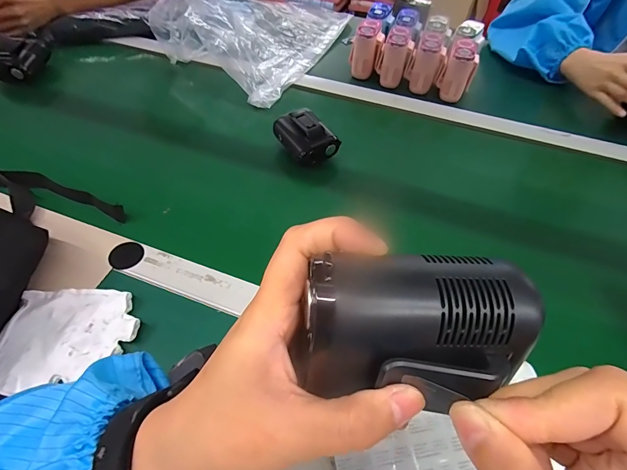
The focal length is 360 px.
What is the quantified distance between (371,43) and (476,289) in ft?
2.080

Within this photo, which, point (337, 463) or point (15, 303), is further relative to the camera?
point (15, 303)

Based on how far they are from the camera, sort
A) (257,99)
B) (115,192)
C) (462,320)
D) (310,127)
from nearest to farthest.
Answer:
1. (462,320)
2. (310,127)
3. (257,99)
4. (115,192)

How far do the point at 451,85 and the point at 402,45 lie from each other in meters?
0.110

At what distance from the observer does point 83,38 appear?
29.30 inches

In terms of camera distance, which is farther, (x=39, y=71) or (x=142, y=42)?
(x=142, y=42)

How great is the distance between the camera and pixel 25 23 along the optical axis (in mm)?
703

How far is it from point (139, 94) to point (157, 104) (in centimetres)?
4.4

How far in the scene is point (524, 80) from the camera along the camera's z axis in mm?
753

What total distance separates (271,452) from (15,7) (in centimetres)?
93.2

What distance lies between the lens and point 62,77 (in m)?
0.694

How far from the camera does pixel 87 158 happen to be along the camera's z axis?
79.9 cm

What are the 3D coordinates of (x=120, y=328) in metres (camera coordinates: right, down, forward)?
(-0.189, 0.092, 0.351)

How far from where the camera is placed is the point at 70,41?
73.7 cm

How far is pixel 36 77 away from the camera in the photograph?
0.665 m

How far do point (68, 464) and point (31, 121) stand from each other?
2.562 feet

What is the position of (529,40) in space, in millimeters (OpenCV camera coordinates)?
(422, -381, 699)

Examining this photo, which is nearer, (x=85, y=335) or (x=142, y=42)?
(x=85, y=335)

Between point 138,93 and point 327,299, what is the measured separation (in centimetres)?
89.7

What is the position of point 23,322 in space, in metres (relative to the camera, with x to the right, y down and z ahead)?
(-0.285, 0.086, 0.351)

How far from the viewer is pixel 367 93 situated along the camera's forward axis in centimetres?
68.4

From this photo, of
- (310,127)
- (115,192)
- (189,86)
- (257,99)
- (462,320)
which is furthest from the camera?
(115,192)

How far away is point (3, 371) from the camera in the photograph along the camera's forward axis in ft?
1.073
